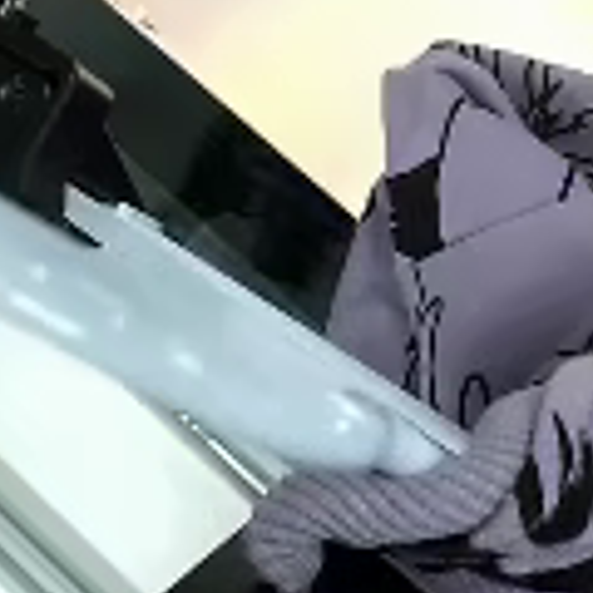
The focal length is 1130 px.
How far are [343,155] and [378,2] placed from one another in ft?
0.19

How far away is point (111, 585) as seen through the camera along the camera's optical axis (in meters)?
0.47

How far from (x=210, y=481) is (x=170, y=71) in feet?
0.54

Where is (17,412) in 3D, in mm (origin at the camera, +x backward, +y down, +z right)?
(-482, 50, -120)

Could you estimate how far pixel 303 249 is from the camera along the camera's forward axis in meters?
0.45

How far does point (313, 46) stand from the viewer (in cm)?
44.3

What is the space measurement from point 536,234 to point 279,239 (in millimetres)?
126

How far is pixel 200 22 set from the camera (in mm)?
456

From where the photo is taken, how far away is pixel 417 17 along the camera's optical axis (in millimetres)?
430

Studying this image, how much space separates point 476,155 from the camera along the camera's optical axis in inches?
14.20

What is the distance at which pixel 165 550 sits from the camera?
0.46 metres

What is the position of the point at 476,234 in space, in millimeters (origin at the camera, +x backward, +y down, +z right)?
(-357, -19, 56)

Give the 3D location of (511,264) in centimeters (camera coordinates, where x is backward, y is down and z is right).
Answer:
(-35.3, -1.0, 6.6)

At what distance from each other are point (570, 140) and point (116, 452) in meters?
0.22

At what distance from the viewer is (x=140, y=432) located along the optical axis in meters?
0.46

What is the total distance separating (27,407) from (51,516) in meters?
0.05

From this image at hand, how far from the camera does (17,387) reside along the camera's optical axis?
48.1 cm

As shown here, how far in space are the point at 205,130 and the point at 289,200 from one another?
0.146ft
